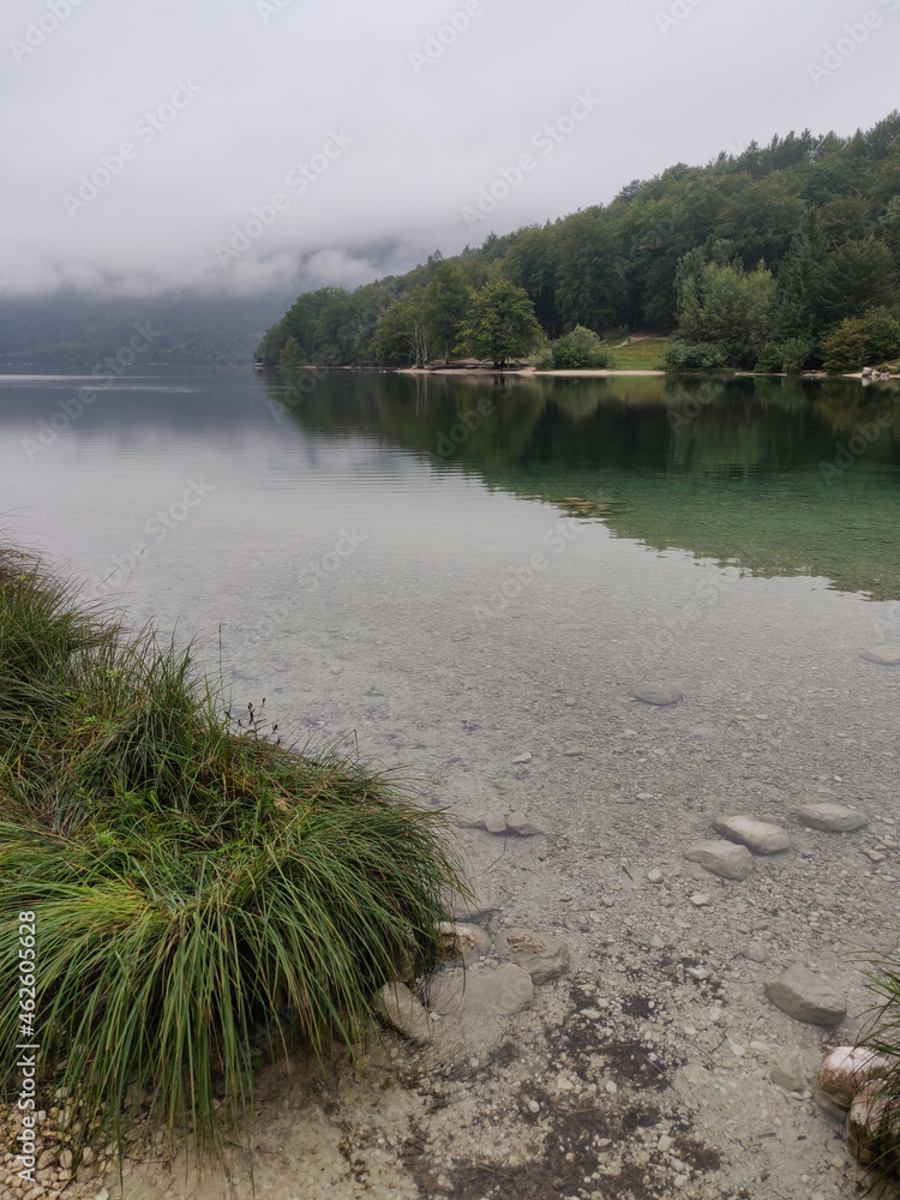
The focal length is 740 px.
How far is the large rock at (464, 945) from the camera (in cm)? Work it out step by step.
Edge pixels: (438, 942), (491, 942)
Actual size ≈ 31.3 cm
Size in the image = 491 − 438 = 53 px
Distance = focal length × actual size ÷ size in the image = 740 × 31.3 ÷ 53 = 437.0 cm
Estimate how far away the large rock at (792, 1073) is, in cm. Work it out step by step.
Edge pixels: (770, 1075), (806, 1075)
Actual size ≈ 17.5 cm
Size in the image = 806 − 770 = 36 px
Distance = focal length × actual size ÷ size in the image = 740 × 17.5 ÷ 36 = 359.7 cm
